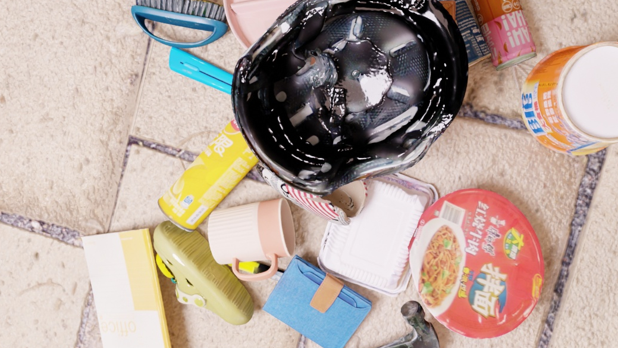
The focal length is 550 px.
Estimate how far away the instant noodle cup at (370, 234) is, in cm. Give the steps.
Edges: (400, 173), (361, 286)
Actual span ~ 16.8 cm
Apparent span = sqrt((400 - 361)**2 + (286 - 173)**2) = 120 px
Distance = focal length * actual span / apparent span = 550 * 16.8 / 120 = 77.0 cm
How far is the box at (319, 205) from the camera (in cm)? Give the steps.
Edges: (259, 173), (367, 193)
Actual span ~ 15.1 cm
Apparent span = sqrt((367 - 259)**2 + (193 - 173)**2) = 110 px
Distance = focal length * actual span / apparent span = 550 * 15.1 / 110 = 75.5 cm
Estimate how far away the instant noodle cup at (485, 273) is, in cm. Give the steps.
Edges: (476, 189), (476, 338)
Actual span ~ 20.0 cm
Apparent span = 338 - 189 = 149 px
Distance = focal length * actual span / apparent span = 550 * 20.0 / 149 = 73.8 cm
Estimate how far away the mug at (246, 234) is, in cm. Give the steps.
Edges: (208, 239), (295, 239)
Actual span ~ 12.3 cm
Apparent span = 295 - 208 = 87 px
Distance = focal length * actual span / apparent span = 550 * 12.3 / 87 = 77.8 cm
